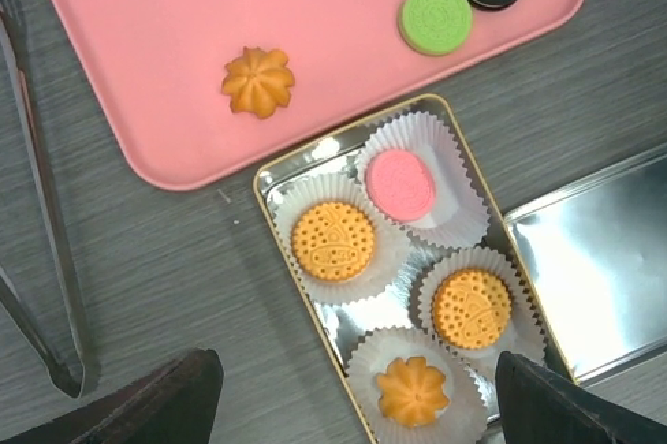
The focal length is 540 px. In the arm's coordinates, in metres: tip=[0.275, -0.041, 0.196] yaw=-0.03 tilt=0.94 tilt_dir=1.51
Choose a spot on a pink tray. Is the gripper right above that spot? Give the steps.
Pink tray: pixel (155, 30)
Going straight down, the gripper lands at: (346, 341)
Offset right in the image ≈ -0.116 m
Offset up in the image ≈ 0.190 m
Image right, in the arm's axes = (cos(yaw), sin(yaw)) = (cos(-0.03), sin(-0.03)) = (1.000, -0.030)
Image up, in the arm's axes = (-sin(yaw), cos(yaw)) = (0.030, 1.000)
Move = offset right × image right + offset up × image up = -0.116 × (1.000, -0.030) + 0.190 × (0.030, 1.000) = (-0.110, 0.193) m
Goal = tip + move = (0.275, -0.041) + (-0.110, 0.193) = (0.165, 0.152) m
Length of the move = √((-0.110)² + 0.193²) = 0.222 m
Lined up (within 0.02 m)? 0.222 ≥ 0.02, so no
